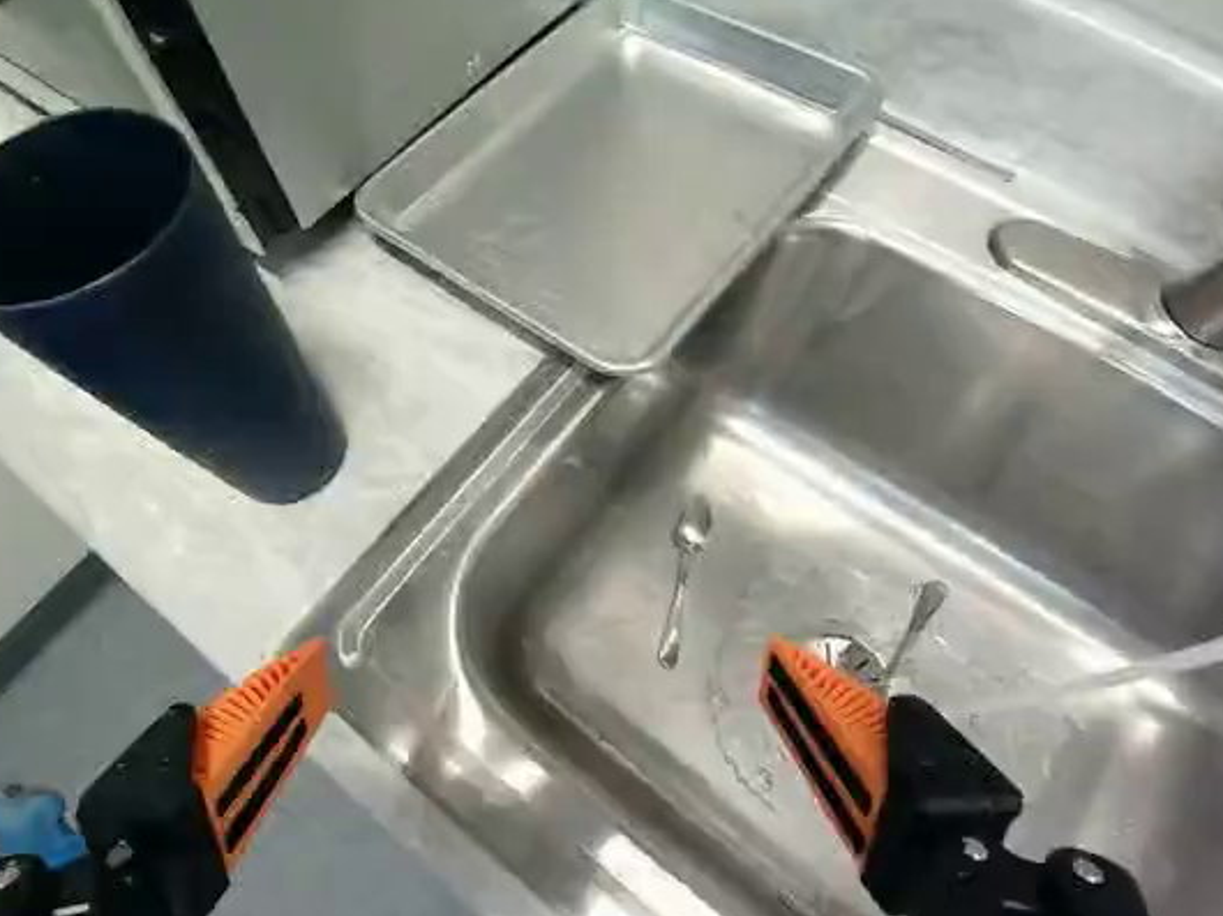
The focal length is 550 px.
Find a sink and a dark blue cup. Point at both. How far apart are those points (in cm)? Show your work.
Sink: at (981, 411), depth: about 41.3 cm
Dark blue cup: at (208, 354), depth: about 19.8 cm
Gap across the image: about 45.3 cm
Depth gap = 41.3 - 19.8 = 21.5 cm
Total distance = sqrt(gap across the image^2 + depth gap^2) = sqrt(45.3^2 + 21.5^2) = 50.1 cm
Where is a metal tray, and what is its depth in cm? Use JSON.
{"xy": [635, 169], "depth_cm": 39.5}
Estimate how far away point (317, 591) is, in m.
0.305
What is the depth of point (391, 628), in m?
0.296
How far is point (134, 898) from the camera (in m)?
0.096
